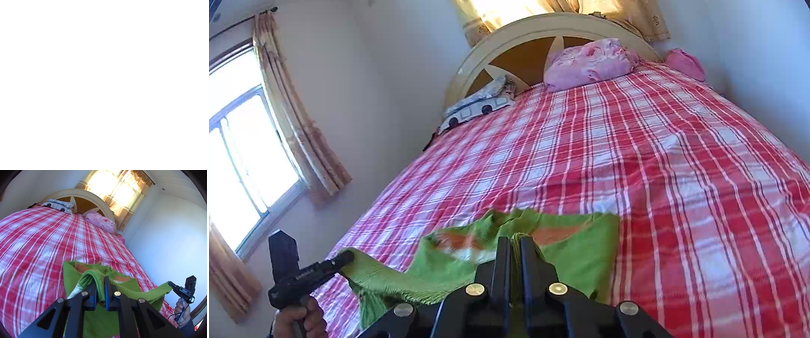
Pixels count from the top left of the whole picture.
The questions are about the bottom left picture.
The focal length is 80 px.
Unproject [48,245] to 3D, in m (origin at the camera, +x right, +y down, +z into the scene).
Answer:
(-0.246, -0.059, 0.309)

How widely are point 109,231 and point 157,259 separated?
118.7 cm

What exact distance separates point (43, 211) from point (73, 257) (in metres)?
0.826

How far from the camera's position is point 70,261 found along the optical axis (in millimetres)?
299

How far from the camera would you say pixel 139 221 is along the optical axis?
6.232 feet

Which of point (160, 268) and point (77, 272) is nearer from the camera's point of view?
point (77, 272)

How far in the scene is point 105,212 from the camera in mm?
1504

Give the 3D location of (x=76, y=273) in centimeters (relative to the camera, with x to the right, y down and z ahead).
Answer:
(-8.7, 5.3, 26.0)

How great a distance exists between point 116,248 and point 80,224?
0.523 metres

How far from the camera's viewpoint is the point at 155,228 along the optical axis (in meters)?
1.550

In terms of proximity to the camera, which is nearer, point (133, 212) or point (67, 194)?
point (67, 194)

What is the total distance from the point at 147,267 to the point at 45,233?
6.156 ft

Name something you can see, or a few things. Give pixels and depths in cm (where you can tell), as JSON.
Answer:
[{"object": "cream headboard", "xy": [82, 193], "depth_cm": 114.3}, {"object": "pink pillow", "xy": [102, 221], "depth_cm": 126.7}, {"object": "small green knit garment", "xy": [103, 318]}, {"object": "patterned pillow", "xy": [60, 206], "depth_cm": 97.4}]

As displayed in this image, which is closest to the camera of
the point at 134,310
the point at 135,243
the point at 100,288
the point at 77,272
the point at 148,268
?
the point at 134,310

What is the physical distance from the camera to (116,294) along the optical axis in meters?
0.079

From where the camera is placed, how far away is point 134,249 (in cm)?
206.1

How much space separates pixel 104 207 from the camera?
4.669 ft

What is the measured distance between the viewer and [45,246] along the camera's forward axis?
0.292 m
